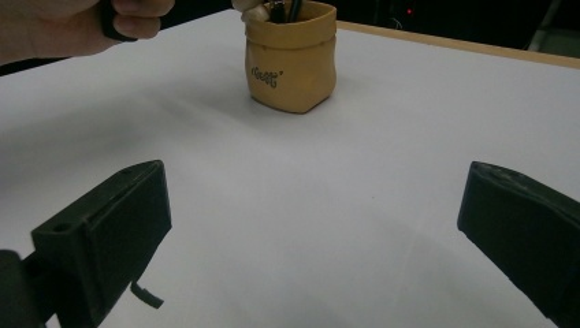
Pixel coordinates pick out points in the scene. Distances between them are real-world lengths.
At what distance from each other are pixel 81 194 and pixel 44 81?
25.7cm

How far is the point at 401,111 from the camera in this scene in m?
0.257

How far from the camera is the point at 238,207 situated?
7.28 inches

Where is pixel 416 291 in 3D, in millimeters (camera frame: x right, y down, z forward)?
(59, 59, 136)

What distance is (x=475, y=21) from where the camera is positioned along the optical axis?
1.341m

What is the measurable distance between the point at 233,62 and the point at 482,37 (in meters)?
1.493

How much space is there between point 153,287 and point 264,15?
0.681 ft

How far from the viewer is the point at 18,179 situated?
22.0cm

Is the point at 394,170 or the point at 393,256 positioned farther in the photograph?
the point at 394,170

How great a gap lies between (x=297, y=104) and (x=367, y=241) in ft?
0.455

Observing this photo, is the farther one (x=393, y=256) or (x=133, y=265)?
(x=393, y=256)

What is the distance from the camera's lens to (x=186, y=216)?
182mm

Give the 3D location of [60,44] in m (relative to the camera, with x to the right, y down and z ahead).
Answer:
(-0.166, -0.087, 0.214)

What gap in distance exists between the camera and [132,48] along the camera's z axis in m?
0.441

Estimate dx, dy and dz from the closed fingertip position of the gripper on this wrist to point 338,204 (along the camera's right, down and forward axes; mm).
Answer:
(21, 18, 69)

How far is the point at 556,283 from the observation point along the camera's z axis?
0.063 meters

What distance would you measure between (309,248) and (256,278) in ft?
0.104

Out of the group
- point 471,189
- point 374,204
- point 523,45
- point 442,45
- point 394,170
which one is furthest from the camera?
point 523,45

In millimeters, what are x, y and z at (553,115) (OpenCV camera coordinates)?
(211, -39, 236)

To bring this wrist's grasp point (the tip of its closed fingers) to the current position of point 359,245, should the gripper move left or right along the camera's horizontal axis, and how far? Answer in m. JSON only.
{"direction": "right", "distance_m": 0.028}

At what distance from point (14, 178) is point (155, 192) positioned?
0.721 ft

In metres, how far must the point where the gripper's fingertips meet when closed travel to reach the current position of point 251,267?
0.068

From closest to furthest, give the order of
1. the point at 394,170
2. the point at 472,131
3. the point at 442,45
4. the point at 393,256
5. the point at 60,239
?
1. the point at 60,239
2. the point at 393,256
3. the point at 394,170
4. the point at 472,131
5. the point at 442,45

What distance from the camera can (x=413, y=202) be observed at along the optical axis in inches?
6.99

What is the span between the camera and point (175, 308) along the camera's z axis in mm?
139

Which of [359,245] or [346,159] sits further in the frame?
[346,159]

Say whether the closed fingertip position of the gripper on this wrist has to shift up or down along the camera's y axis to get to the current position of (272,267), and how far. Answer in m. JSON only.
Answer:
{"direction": "down", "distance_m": 0.046}
